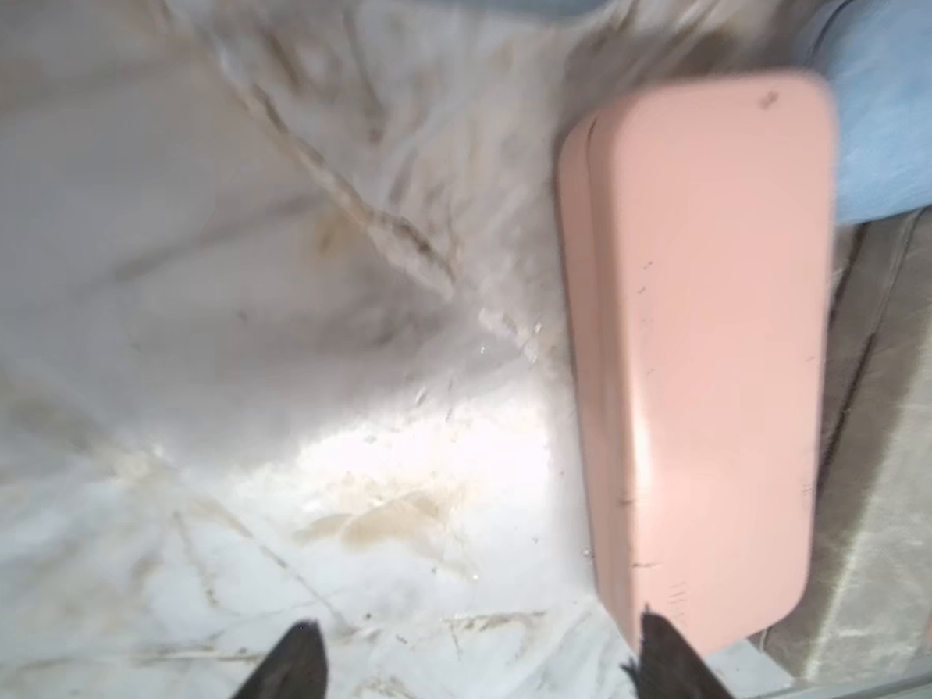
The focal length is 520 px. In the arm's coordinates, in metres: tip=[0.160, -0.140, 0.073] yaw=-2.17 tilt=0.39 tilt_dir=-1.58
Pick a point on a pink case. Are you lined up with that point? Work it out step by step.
Pink case: pixel (695, 172)
Going straight down, the gripper lands at: (413, 474)
Error right in the image ≈ 0.062 m
Error up in the image ≈ 0.076 m
Image right, in the arm's axes = (cos(yaw), sin(yaw)) = (cos(-2.17), sin(-2.17)) = (-0.564, -0.826)
Image up, in the arm's axes = (-sin(yaw), cos(yaw)) = (0.826, -0.564)
Move = error right × image right + error up × image up = 0.062 × (-0.564, -0.826) + 0.076 × (0.826, -0.564) = (0.028, -0.094) m
New position = tip + move = (0.160, -0.140) + (0.028, -0.094) = (0.188, -0.234) m
Length of the move = √(0.028² + (-0.094)²) = 0.098 m
Lined up (within 0.02 m)? 0.098 ≥ 0.02, so no
